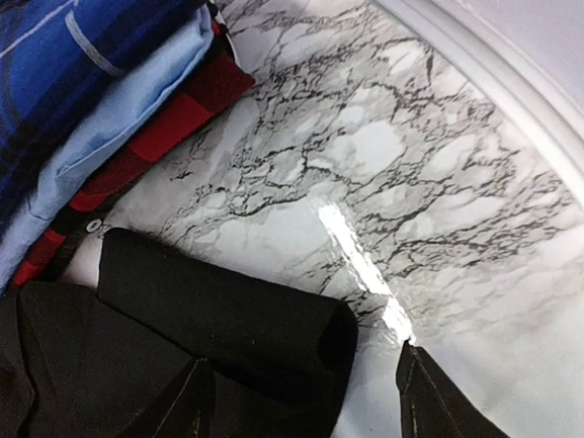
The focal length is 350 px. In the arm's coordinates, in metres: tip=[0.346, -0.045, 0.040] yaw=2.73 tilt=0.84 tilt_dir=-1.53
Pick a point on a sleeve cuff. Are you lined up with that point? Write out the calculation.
Sleeve cuff: pixel (233, 314)
Going straight down, the gripper lands at: (316, 367)
Gap right in the image ~ -0.030 m
Gap up in the image ~ 0.018 m
Image right, in the arm's axes = (cos(yaw), sin(yaw)) = (cos(2.73), sin(2.73)) = (-0.916, 0.400)
Image up, in the arm's axes = (-sin(yaw), cos(yaw)) = (-0.400, -0.916)
Move = gap right * image right + gap up * image up = -0.030 * (-0.916, 0.400) + 0.018 * (-0.400, -0.916) = (0.020, -0.028) m
Target = tip + move = (0.346, -0.045) + (0.020, -0.028) = (0.366, -0.073) m
Distance to move = sqrt(0.020**2 + (-0.028)**2) = 0.034 m
Lined up (within 0.02 m)? 0.034 >= 0.02, so no
